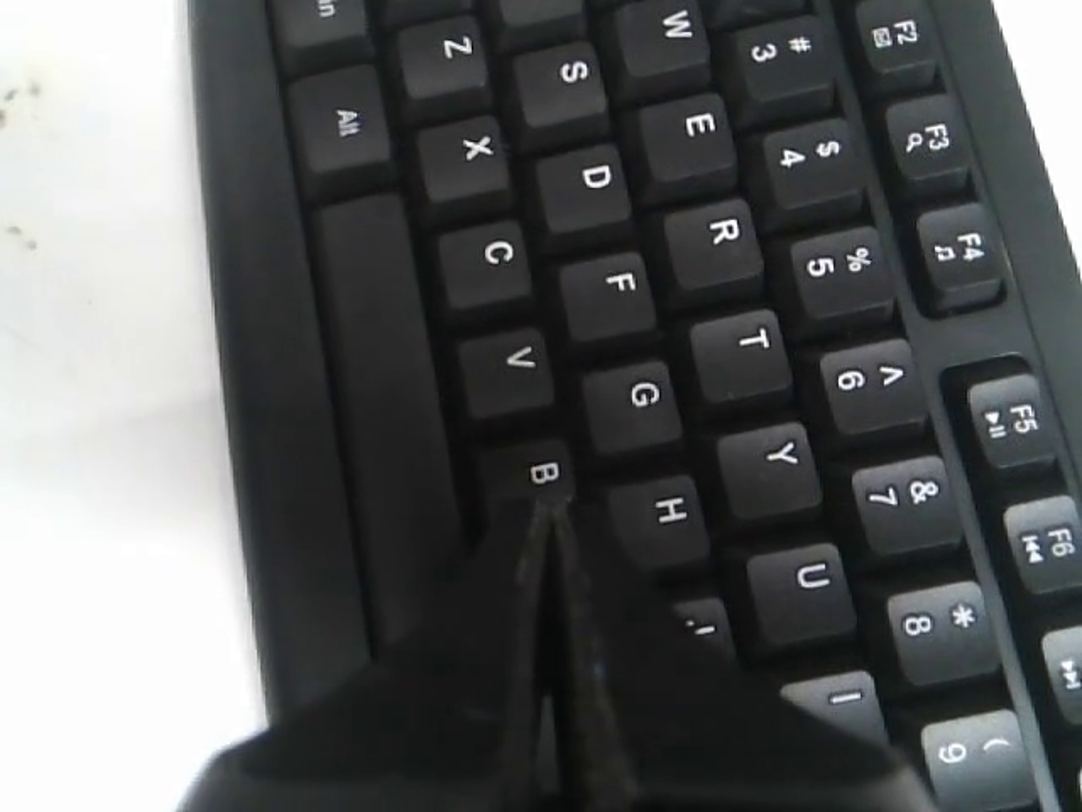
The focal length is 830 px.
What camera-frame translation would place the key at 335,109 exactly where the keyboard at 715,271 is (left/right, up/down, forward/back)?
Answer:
6.5 centimeters right, 2.9 centimeters down, 0.9 centimeters back.
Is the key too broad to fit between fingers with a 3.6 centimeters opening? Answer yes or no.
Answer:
No.
